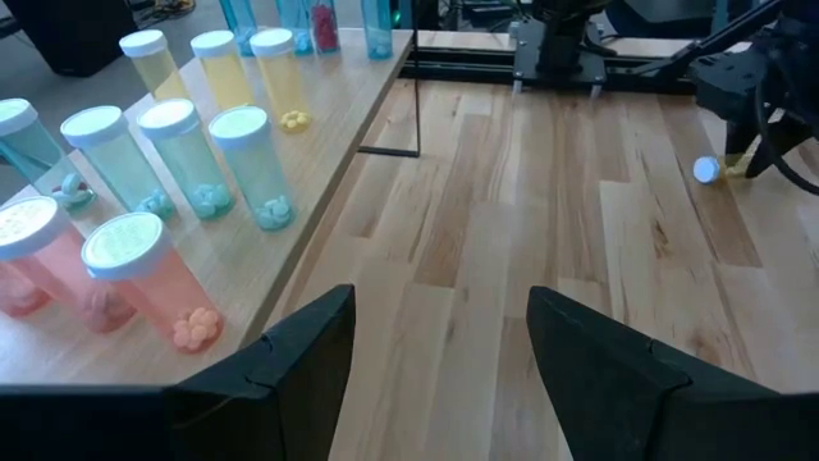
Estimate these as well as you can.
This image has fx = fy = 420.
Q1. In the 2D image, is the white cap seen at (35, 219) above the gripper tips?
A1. Yes.

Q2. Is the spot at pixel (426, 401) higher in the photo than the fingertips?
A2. No.

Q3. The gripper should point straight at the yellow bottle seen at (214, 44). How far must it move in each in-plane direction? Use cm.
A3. I'd say 13.3 cm left and 7.9 cm up.

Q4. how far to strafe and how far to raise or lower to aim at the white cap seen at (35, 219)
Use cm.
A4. Just 14.7 cm left and 1.0 cm up.

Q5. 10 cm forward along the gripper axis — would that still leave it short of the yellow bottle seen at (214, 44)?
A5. Yes.

